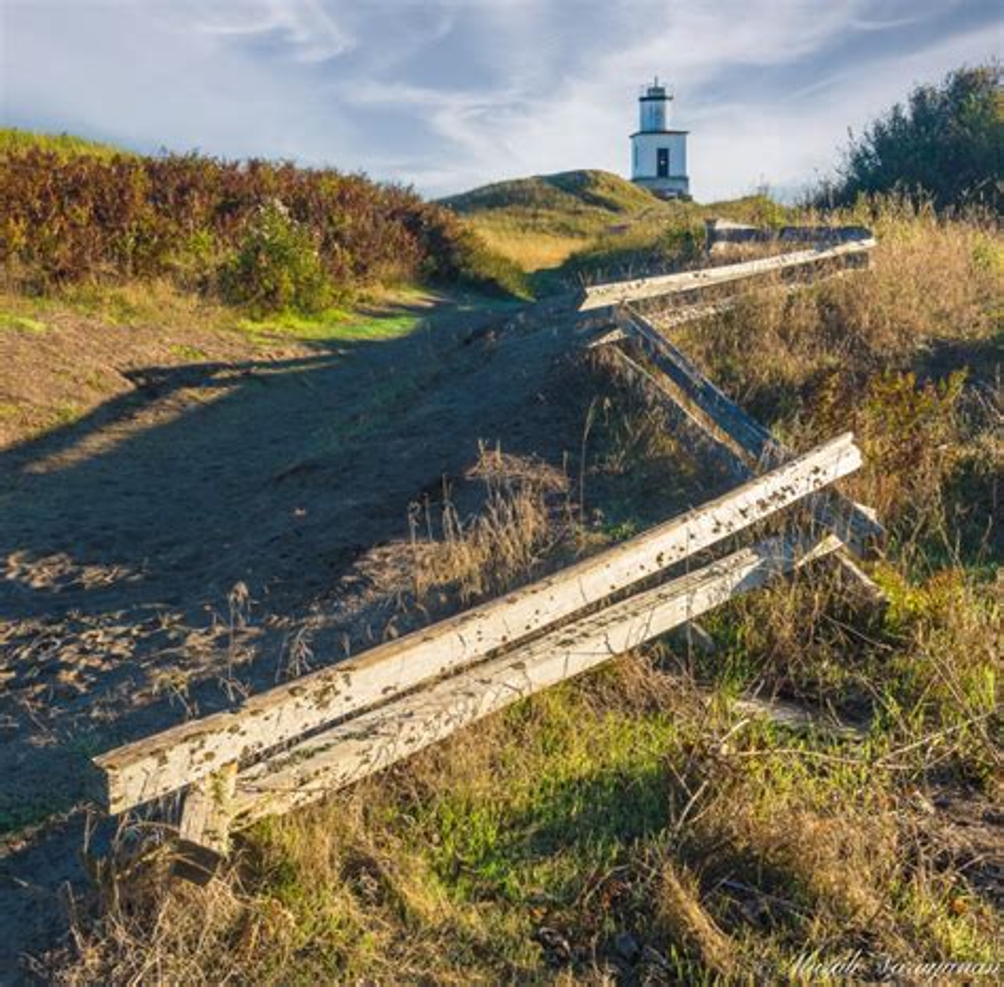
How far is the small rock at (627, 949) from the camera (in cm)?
301.7
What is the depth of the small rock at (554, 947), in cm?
304.8
